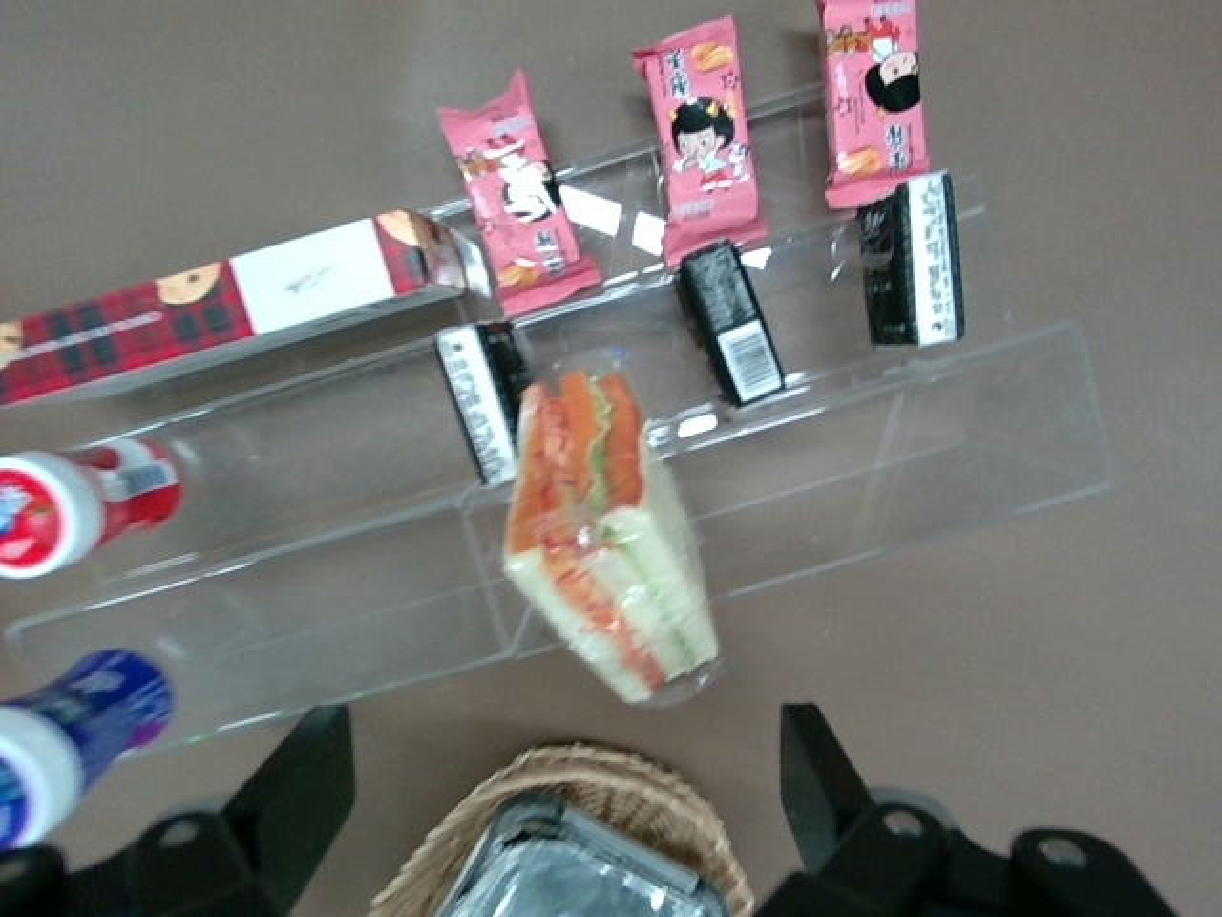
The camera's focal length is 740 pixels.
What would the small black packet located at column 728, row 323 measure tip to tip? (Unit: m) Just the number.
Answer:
0.071
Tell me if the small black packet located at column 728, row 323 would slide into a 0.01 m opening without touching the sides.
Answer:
no
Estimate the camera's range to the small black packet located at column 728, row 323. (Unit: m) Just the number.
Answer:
0.331
